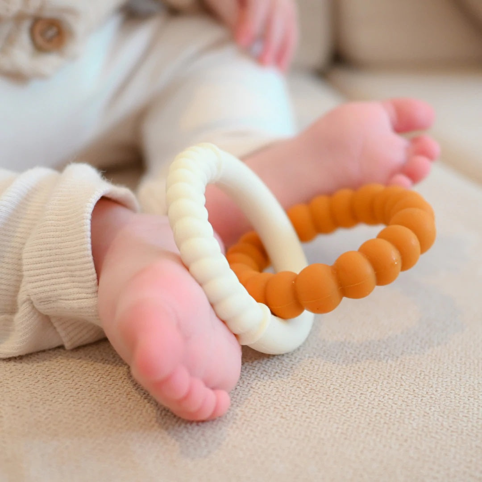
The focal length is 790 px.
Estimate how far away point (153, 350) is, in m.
0.219
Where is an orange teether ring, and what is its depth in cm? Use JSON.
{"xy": [349, 263], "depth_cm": 25.4}
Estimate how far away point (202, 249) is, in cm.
24.3
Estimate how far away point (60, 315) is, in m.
0.270
